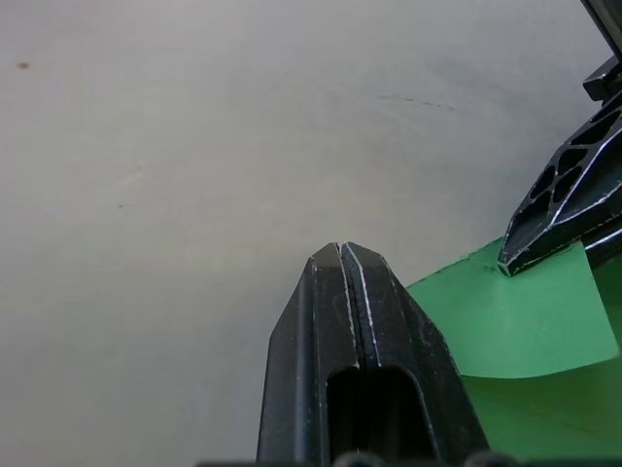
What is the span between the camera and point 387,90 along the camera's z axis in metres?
0.157

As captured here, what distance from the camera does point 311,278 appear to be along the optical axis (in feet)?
0.239

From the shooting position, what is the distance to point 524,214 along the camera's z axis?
0.366 ft

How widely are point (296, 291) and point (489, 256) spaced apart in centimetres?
6.8

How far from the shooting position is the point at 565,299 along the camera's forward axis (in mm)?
93

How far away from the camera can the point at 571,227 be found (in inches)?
3.85

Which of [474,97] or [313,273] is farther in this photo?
[474,97]

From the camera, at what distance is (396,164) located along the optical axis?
0.135 m

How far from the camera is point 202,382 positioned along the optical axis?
0.088m

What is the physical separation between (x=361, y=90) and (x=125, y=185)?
9.7 centimetres

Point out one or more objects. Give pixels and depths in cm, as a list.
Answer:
- sheet (525, 322): 9.5 cm

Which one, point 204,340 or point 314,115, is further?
point 314,115

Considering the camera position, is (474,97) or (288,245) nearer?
(288,245)

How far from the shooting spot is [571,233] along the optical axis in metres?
0.099

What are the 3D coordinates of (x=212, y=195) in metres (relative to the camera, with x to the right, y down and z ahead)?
(-0.031, -0.012, 0.119)

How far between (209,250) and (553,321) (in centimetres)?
9.0

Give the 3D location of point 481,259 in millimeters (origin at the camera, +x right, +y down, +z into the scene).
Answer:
(51, 8, 113)
